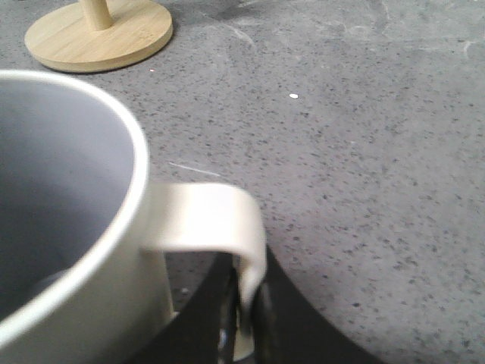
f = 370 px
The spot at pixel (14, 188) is 56 mm above the counter.
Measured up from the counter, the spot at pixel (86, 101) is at 85 mm.
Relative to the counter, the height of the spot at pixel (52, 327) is 78 mm.
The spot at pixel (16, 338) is 82 mm above the counter.
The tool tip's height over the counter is 31 mm.
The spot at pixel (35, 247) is 27 mm above the counter.
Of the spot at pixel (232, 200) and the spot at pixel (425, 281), the spot at pixel (425, 281) is lower.
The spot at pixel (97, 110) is 83 mm above the counter.
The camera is 136 mm above the counter.
